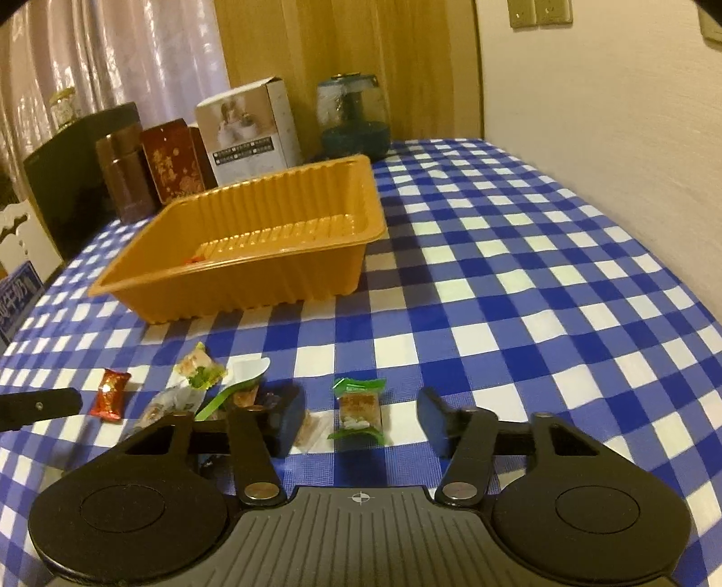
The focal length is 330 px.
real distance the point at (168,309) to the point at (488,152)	23.0 inches.
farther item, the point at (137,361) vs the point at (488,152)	The point at (488,152).
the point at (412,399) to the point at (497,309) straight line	4.1 inches.
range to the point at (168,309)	11.0 inches.
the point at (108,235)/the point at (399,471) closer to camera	The point at (399,471).
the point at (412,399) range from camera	7.7 inches.
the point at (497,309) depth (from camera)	9.6 inches.
